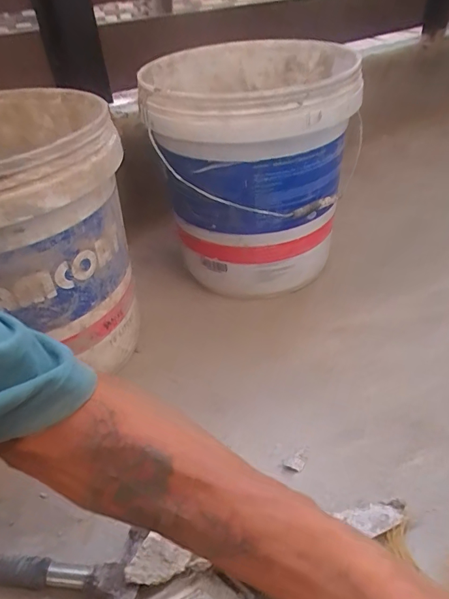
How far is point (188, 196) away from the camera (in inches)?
24.50

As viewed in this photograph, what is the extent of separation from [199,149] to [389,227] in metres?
0.516

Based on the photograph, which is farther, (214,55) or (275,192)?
(214,55)

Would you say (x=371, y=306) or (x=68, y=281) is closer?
(x=68, y=281)

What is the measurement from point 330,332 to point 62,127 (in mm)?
481

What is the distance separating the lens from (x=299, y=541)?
0.217 meters

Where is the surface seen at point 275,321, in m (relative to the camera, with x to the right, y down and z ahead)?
(0.081, 0.035, 0.690)

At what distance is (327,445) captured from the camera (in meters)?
0.498

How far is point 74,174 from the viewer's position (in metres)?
0.406

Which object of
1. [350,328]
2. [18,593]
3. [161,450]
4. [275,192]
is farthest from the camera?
[350,328]

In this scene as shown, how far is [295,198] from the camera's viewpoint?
58.8 centimetres

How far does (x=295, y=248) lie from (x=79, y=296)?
0.336 m

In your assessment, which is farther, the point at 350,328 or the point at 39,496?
the point at 350,328

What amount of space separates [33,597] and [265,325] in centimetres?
44.4

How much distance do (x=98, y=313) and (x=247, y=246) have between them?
239 millimetres

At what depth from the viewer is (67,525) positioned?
446 millimetres

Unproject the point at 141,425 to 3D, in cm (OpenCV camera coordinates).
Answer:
(-4.9, 7.4, 25.3)

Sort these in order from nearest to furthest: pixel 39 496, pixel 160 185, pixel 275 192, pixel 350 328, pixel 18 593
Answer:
pixel 18 593 < pixel 39 496 < pixel 275 192 < pixel 350 328 < pixel 160 185

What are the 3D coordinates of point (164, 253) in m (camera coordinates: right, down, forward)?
(-0.120, -0.092, 0.857)

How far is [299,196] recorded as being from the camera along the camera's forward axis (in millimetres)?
588

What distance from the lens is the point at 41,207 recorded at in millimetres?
394

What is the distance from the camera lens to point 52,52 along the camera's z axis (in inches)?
28.28

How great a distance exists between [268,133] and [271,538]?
0.430 metres
